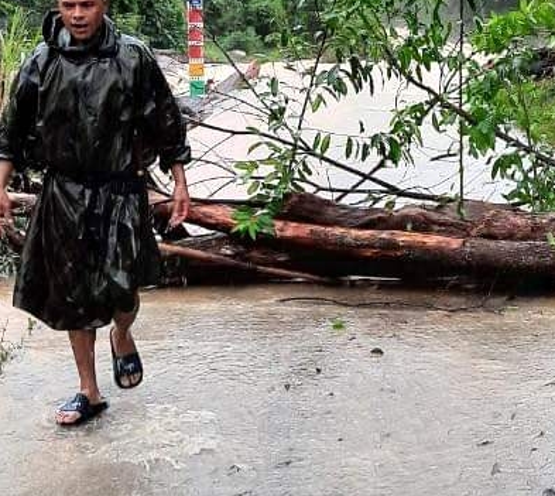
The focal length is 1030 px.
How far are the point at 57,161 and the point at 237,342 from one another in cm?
157

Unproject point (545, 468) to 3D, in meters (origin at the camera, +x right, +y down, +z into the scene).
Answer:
(0.94, 0.77, 3.56)

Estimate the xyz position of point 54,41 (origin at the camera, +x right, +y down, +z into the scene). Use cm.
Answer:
(-79, -74, 381)

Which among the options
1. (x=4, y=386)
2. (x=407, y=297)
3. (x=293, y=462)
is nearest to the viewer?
(x=293, y=462)

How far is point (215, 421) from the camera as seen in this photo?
13.4 ft

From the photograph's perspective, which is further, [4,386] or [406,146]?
[406,146]

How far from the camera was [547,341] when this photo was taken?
16.3 feet

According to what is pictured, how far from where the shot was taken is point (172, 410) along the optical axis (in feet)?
13.9

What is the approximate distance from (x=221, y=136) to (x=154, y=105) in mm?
8380

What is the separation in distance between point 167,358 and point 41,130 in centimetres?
145

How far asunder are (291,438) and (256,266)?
2193mm

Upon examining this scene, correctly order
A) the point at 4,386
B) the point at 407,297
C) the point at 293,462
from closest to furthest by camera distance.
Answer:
the point at 293,462, the point at 4,386, the point at 407,297

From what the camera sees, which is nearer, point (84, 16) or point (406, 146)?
point (84, 16)

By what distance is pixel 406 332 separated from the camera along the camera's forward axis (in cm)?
517

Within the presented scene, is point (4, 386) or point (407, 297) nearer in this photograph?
point (4, 386)

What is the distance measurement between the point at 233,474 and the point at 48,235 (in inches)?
43.5

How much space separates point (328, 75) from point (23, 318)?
2.06 metres

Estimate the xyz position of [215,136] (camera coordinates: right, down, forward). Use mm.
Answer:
(-709, -1310, 12225)

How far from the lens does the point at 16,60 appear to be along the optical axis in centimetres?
1040

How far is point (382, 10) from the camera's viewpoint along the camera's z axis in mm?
5438

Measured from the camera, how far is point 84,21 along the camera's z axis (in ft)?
12.2

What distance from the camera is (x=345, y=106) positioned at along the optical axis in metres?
14.2

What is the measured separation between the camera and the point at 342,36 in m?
5.48
